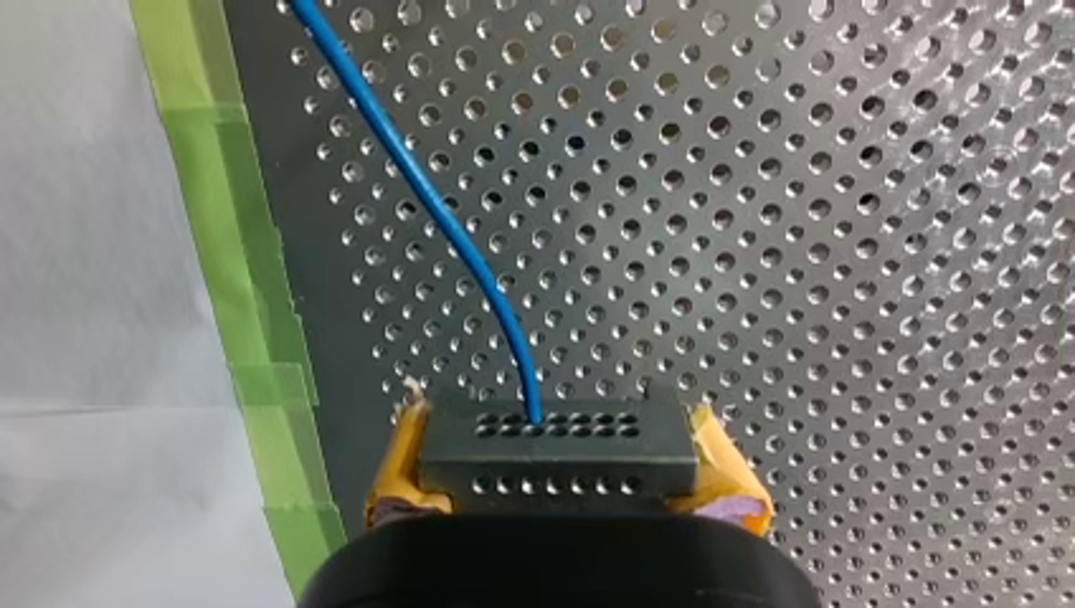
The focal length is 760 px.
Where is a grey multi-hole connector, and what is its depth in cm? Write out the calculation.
Location: (607, 459)
Edge pixels: (422, 452), (693, 452)
Apparent size = 693 - 422 = 271 px
Actual size ≈ 4.0 cm
Distance from the camera = focal length · actual size / apparent size = 760 · 4.0 / 271 = 11.2 cm
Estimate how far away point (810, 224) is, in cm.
33.2
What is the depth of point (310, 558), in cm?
44.9
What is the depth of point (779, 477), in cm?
39.5
